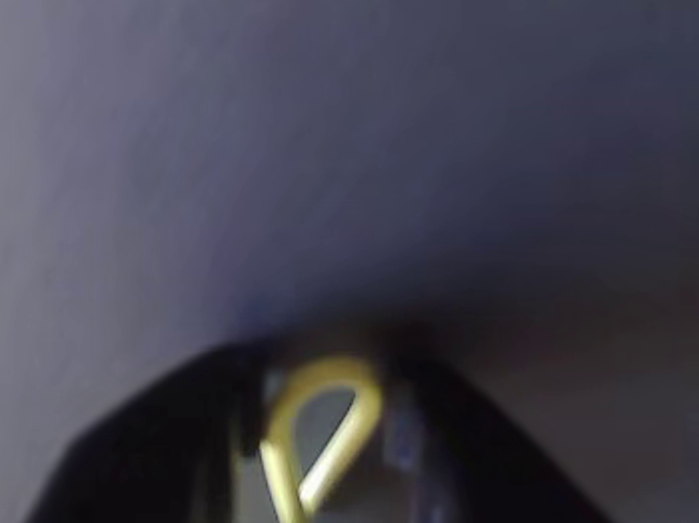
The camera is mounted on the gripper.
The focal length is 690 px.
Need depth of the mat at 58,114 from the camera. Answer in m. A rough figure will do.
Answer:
Maybe 0.09 meters.
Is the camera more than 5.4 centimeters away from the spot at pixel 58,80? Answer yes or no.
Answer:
yes
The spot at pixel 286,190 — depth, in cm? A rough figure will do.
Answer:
I'd estimate 10 centimeters.
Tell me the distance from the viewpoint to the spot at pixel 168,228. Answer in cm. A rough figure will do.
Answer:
Estimated at 10 centimeters.
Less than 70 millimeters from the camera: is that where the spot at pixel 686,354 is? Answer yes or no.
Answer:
no
